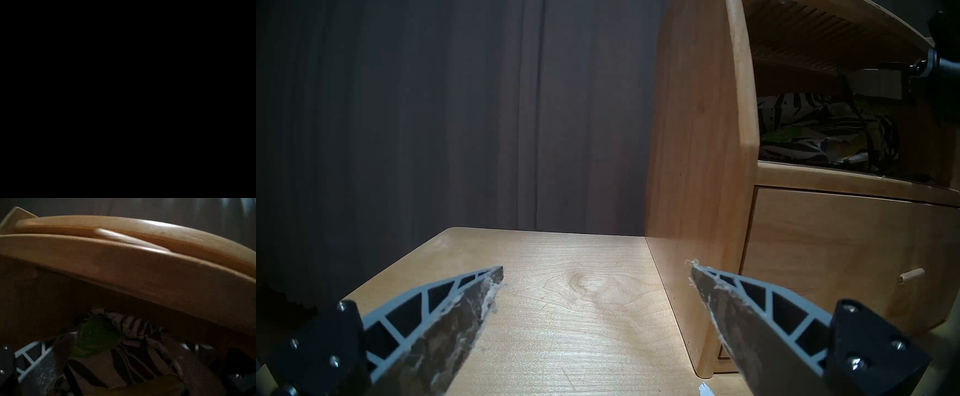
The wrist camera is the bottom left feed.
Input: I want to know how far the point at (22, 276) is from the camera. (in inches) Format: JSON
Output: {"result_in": 6.3}
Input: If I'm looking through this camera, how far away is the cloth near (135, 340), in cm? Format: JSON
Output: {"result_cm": 21.1}
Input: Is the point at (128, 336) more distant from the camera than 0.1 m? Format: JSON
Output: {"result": true}
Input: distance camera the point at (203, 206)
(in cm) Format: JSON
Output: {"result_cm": 78.9}
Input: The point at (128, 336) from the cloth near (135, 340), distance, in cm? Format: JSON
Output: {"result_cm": 2.0}
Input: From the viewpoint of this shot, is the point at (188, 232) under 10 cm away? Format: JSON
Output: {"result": true}
